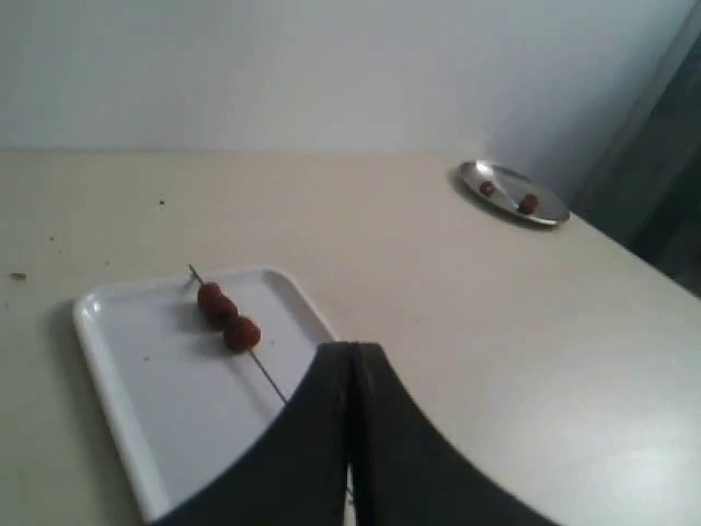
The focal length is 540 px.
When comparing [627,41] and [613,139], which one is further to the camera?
[613,139]

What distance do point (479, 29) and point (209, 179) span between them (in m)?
0.487

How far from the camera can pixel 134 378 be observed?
37.7 centimetres

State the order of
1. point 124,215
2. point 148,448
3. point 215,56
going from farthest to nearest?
point 215,56 → point 124,215 → point 148,448

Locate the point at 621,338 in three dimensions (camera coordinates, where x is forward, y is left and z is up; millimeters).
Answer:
(633, -318, -116)

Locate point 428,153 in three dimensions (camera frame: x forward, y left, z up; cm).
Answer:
(96.4, -14.4, 15.1)

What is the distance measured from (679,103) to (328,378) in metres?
1.488

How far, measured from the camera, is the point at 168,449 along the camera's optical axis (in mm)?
341

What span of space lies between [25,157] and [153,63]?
0.166m

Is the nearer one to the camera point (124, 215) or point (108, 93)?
point (124, 215)

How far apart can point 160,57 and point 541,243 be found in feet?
1.852

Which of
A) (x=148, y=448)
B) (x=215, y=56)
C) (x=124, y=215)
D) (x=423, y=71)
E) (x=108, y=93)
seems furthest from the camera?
(x=423, y=71)

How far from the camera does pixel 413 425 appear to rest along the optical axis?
0.271 ft

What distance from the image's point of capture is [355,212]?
0.692m

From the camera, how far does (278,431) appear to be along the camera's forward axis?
80 mm

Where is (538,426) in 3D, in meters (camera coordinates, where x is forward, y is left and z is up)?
(0.464, -0.163, -0.161)

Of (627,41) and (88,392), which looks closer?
(88,392)

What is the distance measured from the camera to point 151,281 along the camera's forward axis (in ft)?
1.504

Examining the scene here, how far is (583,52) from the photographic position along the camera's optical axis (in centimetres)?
102.6

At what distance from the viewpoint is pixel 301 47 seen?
69.0 centimetres

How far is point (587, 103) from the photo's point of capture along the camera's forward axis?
1.152 m

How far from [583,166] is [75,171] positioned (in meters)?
1.144

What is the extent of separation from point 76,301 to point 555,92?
3.126ft
